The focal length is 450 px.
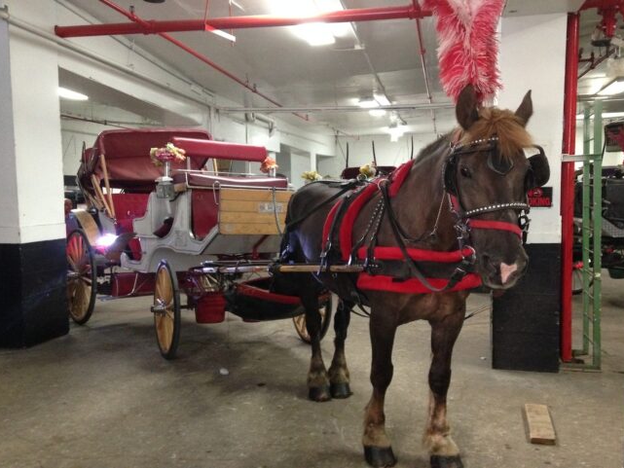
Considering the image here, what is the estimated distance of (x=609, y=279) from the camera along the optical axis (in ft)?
26.1

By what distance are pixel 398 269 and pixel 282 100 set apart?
396 inches

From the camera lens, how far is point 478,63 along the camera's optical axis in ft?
6.58

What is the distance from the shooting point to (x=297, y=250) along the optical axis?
11.5ft

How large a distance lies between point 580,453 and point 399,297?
55.0 inches

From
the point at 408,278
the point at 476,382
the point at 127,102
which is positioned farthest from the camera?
the point at 127,102

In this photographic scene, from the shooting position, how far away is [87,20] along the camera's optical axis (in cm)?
598

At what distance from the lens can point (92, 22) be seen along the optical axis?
607 cm

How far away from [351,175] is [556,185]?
16.4 ft

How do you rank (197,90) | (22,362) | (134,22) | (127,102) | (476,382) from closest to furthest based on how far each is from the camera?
1. (476,382)
2. (22,362)
3. (134,22)
4. (127,102)
5. (197,90)

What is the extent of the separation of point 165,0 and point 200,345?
417cm

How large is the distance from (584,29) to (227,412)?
6.43 metres

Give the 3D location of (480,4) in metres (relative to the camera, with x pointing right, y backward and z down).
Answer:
(0.76, -2.03, -1.04)

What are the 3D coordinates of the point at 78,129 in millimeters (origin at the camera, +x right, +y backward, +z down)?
(-6411, -12639, -2861)

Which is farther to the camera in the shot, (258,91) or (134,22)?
(258,91)

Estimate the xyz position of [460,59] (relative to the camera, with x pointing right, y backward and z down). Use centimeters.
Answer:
(67, -203, -79)

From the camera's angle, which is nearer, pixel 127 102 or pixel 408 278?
pixel 408 278

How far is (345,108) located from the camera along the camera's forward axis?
10.0 metres

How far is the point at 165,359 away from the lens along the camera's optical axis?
163 inches

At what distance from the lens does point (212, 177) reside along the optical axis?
4.09 m

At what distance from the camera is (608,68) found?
4.43 m

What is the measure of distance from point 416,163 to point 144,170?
181 inches

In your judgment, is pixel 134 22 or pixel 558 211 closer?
pixel 558 211
